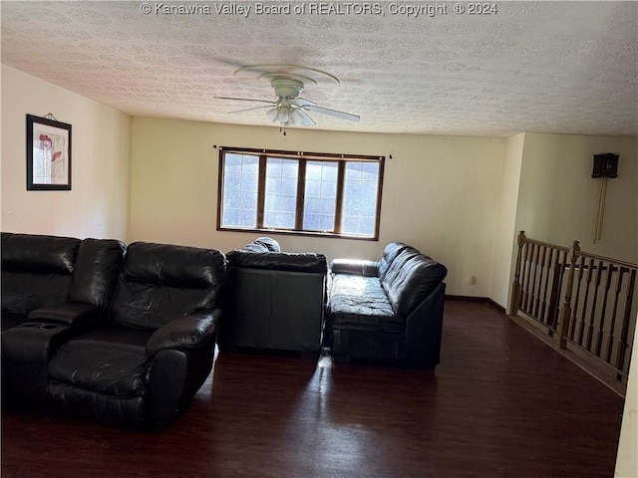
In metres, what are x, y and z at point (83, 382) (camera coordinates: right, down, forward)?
(-1.34, 0.82, 2.43)

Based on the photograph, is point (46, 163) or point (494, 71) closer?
point (494, 71)

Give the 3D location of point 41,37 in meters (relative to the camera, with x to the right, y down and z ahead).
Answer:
(-1.81, -1.31, 2.79)

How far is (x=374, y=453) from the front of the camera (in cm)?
242

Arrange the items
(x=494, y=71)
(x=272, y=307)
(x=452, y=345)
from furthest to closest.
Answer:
(x=452, y=345) > (x=272, y=307) > (x=494, y=71)

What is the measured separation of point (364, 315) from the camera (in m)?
3.58

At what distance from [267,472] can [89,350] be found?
125cm

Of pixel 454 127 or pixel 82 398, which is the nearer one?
pixel 82 398

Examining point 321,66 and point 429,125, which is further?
point 429,125

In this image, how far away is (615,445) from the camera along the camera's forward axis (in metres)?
2.59

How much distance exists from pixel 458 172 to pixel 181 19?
14.9ft

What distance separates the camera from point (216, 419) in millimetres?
2648

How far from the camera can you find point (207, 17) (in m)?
2.33

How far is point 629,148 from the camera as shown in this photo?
5.40 metres

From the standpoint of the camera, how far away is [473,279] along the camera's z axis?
613 cm

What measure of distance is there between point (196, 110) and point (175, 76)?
1533 mm

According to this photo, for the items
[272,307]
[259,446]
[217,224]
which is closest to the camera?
[259,446]

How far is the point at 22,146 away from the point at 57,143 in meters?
0.51

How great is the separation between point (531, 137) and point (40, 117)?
17.8 ft

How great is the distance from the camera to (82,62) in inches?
130

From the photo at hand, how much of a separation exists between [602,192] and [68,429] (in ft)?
19.9

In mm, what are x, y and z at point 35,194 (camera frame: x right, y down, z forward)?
(-2638, -413, 3979)

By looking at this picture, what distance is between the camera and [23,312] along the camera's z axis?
9.95 ft
